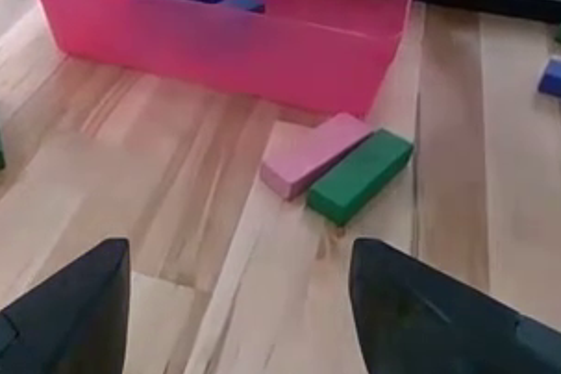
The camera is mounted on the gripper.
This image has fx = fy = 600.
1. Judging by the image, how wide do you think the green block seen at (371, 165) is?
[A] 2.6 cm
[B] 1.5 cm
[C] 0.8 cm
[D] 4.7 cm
[A]
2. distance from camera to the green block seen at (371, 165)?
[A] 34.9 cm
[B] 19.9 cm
[A]
